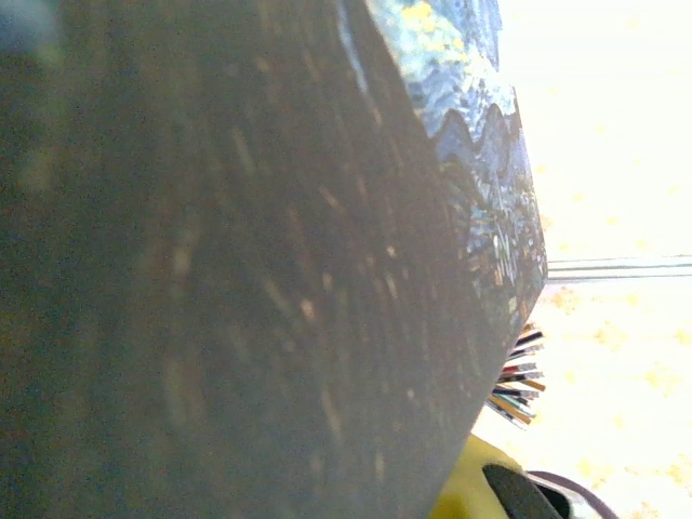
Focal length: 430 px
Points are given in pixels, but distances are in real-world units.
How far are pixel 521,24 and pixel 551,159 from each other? Roughly 21.9 cm
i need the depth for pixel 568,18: Roughly 42.1 cm
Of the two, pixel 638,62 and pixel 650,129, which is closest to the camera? Pixel 638,62
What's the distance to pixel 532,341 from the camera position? Roughly 45.1 cm
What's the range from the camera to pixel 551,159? Roughly 59.0 cm
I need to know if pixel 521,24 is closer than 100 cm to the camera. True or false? True
